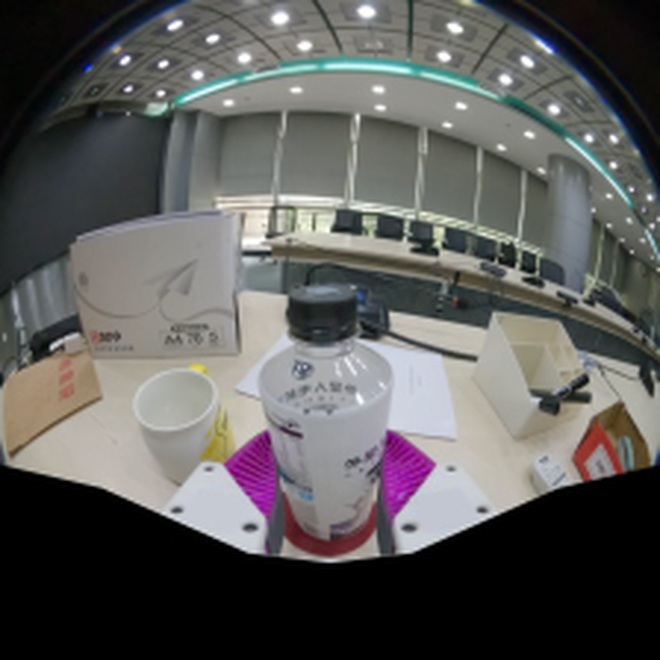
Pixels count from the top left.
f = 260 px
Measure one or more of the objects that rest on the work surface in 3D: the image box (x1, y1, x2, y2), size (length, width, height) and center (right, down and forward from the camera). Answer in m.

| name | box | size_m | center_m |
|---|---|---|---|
| white mug | [133, 368, 221, 483] | [0.085, 0.082, 0.085] | [-0.135, 0.097, 0.199] |

